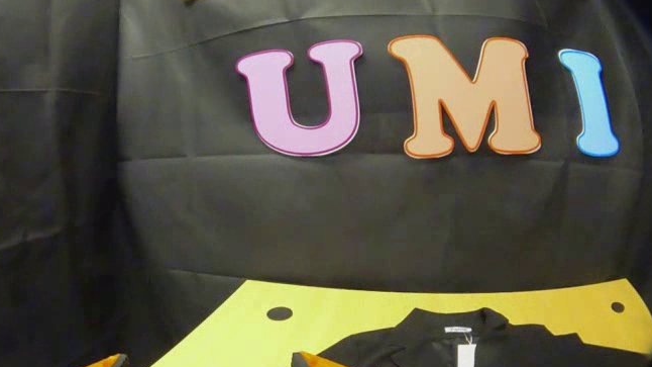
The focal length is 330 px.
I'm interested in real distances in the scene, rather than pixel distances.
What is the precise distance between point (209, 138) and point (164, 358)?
1.981 feet

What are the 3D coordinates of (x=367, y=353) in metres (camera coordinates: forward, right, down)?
(0.435, 0.087, 0.288)

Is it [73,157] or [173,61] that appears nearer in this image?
[73,157]

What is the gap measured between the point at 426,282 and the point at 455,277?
7.6cm

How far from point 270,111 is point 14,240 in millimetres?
702

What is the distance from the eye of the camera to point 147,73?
795mm

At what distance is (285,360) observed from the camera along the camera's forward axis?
0.433m

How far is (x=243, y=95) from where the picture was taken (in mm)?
760

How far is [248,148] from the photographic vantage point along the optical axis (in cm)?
76.5

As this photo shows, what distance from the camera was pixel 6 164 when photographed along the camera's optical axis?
0.431 meters

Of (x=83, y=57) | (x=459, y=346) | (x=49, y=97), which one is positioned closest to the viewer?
(x=459, y=346)

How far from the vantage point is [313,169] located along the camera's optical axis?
0.742m

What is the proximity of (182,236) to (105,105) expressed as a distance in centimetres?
50.8

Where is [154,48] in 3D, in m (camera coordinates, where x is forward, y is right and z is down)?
(0.789, -0.473, -0.484)

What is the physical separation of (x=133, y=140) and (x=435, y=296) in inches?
36.73

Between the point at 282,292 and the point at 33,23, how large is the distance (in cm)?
102.3

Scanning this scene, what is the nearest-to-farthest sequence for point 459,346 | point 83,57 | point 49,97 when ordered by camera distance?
1. point 459,346
2. point 49,97
3. point 83,57

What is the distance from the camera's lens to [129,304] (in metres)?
0.778

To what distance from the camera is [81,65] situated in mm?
658

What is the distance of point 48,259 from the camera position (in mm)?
519

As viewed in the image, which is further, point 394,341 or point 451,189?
point 451,189

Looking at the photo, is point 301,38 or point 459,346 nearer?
point 459,346

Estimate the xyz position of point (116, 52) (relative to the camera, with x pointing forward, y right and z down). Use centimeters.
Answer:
(79.9, -63.1, -51.6)
